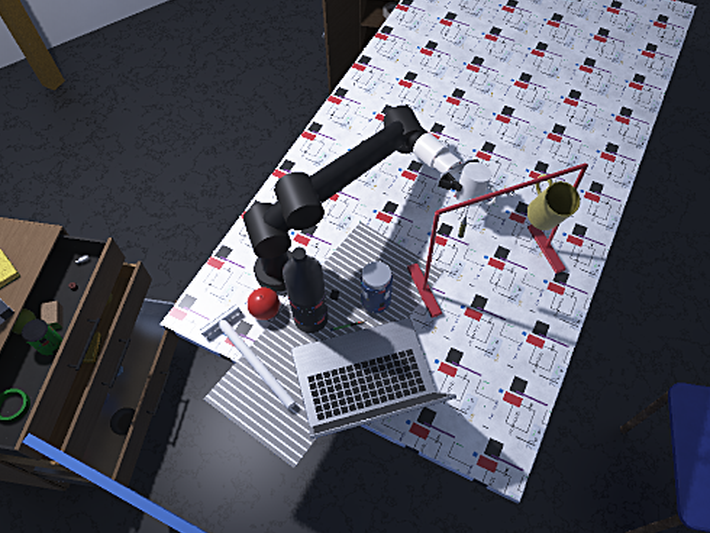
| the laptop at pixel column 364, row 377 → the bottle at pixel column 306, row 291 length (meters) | 0.27 |
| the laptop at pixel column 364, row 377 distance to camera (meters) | 1.45 |
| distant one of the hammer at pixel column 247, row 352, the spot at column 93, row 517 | spot at column 93, row 517 |
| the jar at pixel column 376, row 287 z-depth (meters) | 1.43 |
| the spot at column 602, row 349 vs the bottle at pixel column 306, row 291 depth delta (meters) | 1.09 |
